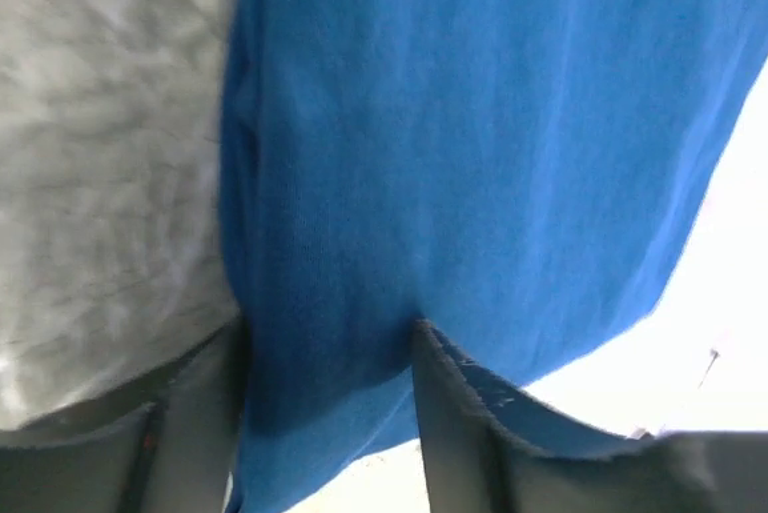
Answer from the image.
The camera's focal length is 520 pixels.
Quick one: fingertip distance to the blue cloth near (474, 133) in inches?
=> 2.7 inches
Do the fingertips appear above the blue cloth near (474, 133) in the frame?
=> no
